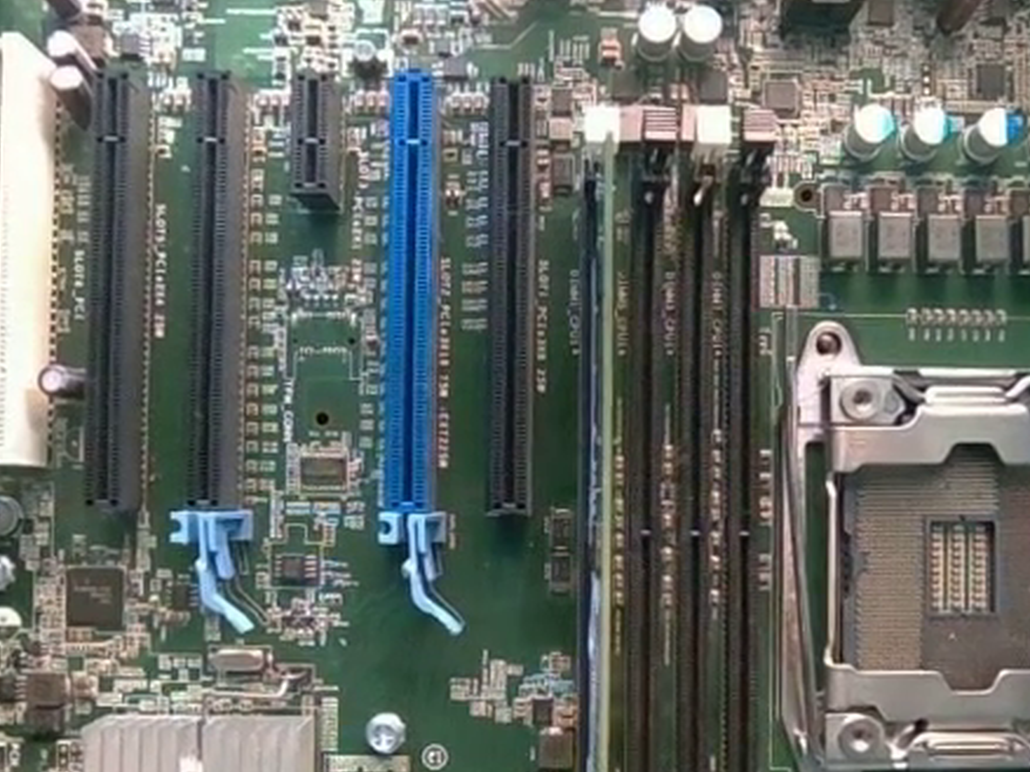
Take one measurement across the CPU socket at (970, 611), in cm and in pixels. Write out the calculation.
Real size: about 8.4 cm
Edges: (969, 370), (972, 769)
Size in pixels = sqrt((972 - 969)^2 + (769 - 370)^2) = 399 px
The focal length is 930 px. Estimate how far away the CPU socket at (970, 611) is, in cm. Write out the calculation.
Depth = focal length * real size / size in pixels = 930 * 8.4 / 399 = 19.6 cm
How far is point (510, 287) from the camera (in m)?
0.192
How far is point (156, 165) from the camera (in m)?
0.196
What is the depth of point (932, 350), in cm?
19.9
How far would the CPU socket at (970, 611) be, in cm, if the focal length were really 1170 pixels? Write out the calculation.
Depth = focal length * real size / size in pixels = 1170 * 8.4 / 399 = 24.6 cm
